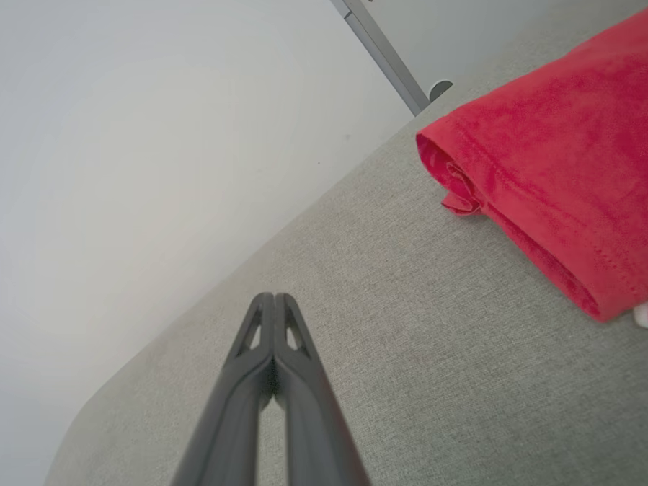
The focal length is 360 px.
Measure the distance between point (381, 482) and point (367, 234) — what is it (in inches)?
6.90

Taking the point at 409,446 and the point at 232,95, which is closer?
the point at 409,446

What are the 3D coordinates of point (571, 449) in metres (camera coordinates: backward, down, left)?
(-0.145, 0.079, -0.094)

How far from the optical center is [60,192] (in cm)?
48.7

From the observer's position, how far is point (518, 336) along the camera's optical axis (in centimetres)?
18.0

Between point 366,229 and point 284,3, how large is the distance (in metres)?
0.391

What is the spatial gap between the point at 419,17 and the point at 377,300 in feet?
1.742

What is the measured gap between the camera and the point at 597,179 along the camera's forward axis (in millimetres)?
165

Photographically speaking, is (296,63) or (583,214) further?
(296,63)

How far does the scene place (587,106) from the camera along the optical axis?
0.174m

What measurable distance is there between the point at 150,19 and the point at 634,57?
1.742 feet

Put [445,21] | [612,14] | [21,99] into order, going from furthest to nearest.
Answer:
[445,21] → [21,99] → [612,14]

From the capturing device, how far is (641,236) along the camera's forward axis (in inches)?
5.85

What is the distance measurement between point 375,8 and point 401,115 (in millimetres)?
169

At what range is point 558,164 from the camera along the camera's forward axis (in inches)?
6.92

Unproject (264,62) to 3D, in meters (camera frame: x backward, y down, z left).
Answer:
(-0.528, -0.278, 0.090)

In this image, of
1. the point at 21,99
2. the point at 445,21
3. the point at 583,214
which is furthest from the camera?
the point at 445,21

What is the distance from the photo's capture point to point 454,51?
60.9cm

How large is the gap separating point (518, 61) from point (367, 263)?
8.94 inches

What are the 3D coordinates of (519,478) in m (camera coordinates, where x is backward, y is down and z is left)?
(-0.149, 0.094, -0.078)

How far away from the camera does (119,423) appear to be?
1.323 feet

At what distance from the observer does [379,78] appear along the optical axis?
57.1 cm

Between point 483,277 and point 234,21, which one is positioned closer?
point 483,277
